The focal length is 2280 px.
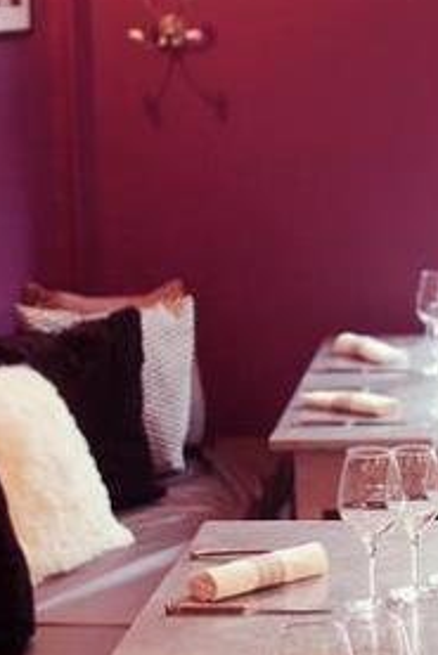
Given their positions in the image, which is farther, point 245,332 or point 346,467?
point 245,332

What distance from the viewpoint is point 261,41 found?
6.05m

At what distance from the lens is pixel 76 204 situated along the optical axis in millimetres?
6114

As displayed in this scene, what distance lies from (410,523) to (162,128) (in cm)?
315

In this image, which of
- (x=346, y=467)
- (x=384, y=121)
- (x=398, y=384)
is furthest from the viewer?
(x=384, y=121)

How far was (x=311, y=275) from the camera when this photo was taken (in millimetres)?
6139

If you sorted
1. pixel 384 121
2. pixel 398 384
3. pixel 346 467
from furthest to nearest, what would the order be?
1. pixel 384 121
2. pixel 398 384
3. pixel 346 467

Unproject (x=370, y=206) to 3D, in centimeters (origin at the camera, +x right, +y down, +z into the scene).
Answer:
(40, -32, 608)

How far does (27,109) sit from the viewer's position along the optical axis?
5.81 metres

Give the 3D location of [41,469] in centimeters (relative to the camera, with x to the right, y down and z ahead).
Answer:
(-35, 28, 458)

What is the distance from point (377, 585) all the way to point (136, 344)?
2.08 metres

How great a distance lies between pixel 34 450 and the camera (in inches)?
180

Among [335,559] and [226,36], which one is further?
[226,36]

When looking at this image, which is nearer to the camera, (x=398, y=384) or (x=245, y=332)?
(x=398, y=384)

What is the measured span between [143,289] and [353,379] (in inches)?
47.3

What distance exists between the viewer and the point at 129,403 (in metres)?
5.23

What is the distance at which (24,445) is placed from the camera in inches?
179

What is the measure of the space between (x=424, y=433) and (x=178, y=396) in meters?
1.15

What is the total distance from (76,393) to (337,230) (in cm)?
123

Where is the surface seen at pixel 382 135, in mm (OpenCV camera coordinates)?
(434, -509, 6047)

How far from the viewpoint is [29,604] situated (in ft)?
13.6

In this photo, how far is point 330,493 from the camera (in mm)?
4513

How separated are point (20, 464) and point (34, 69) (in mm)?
1684
